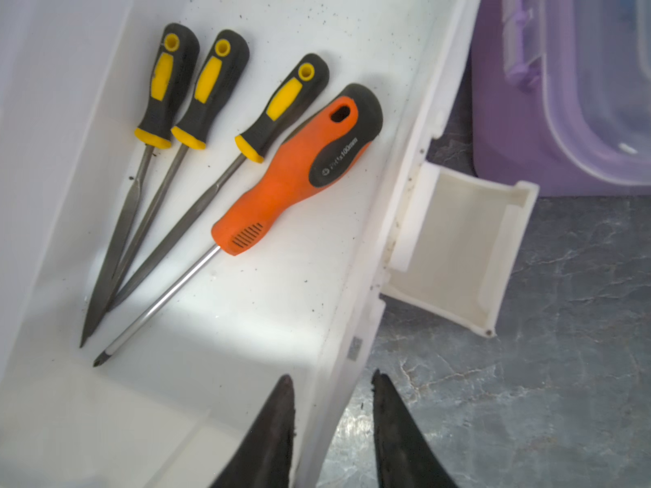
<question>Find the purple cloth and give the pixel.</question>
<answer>Purple cloth not found.</answer>
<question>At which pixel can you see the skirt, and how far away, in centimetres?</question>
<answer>Not visible.</answer>
<question>How far are the orange screwdriver located at 293,168 and pixel 59,266 from each other? [centimetres] Leave out the unit.</question>
<answer>14.4</answer>
